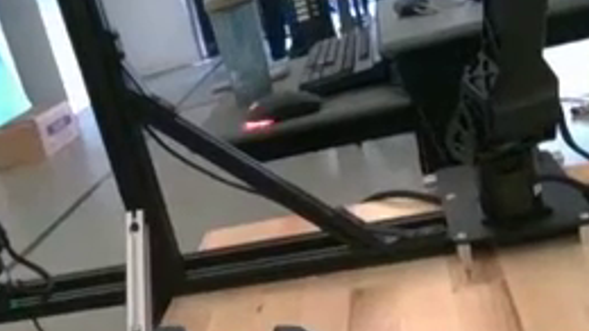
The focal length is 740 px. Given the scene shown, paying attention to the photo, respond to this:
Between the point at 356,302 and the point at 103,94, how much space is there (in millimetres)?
319

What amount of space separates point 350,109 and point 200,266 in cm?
42.0

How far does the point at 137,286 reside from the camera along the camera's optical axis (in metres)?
0.723

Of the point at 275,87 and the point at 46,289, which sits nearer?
the point at 46,289

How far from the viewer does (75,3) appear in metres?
0.695

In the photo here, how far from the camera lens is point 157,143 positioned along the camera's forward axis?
76.3cm

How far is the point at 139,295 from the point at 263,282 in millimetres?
134

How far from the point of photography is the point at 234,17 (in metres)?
1.311

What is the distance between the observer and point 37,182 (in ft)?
15.603

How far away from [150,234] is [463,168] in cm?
36.3

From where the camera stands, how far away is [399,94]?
1166 millimetres

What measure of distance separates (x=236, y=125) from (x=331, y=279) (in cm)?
49.2

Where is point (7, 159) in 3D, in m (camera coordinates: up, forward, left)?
(0.051, 5.108, 2.088)

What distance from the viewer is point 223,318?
0.713m

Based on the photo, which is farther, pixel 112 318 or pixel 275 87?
pixel 275 87

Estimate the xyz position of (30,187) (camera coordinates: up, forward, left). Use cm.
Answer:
(-13.6, 467.6, 175.6)

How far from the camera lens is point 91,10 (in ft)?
2.293

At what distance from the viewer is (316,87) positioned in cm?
122.1

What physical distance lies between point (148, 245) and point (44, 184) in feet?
13.612

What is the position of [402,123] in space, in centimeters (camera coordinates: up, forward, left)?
(6.0, 113.8, -15.3)
